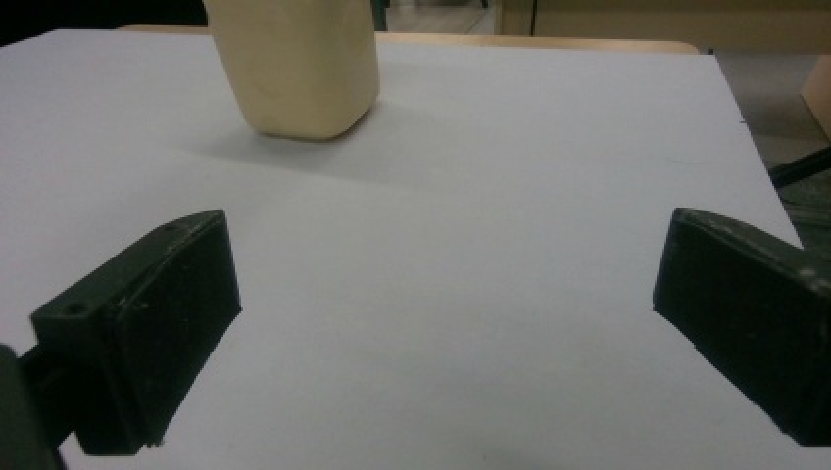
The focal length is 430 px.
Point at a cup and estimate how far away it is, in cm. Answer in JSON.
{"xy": [296, 67], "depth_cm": 25.2}
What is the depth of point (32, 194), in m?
0.271
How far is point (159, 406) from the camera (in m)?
0.066
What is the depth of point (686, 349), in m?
0.150
